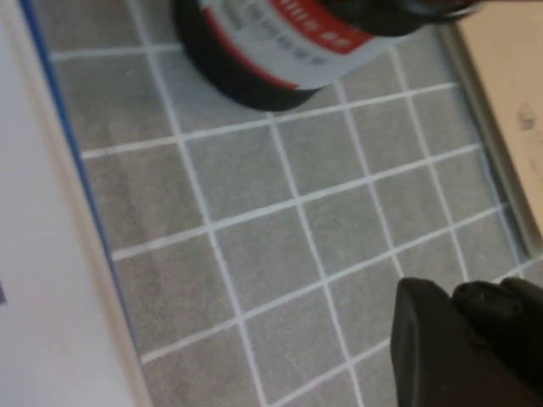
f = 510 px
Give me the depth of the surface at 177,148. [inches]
8.5 inches
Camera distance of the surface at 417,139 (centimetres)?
29.1 centimetres
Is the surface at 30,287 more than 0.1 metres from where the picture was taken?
yes
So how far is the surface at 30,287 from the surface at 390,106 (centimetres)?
20.9 centimetres
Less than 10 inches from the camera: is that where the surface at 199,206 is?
yes
